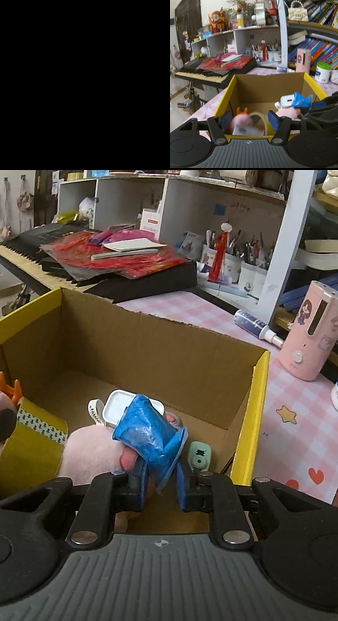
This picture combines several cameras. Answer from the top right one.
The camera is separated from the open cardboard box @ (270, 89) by 31.8 centimeters.
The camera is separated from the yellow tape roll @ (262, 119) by 17.9 centimeters.
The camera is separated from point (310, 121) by 8.0 centimeters.
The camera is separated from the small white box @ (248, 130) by 15.6 centimeters.
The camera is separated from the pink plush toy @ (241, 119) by 17.4 centimeters.
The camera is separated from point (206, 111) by 32.3 centimeters.
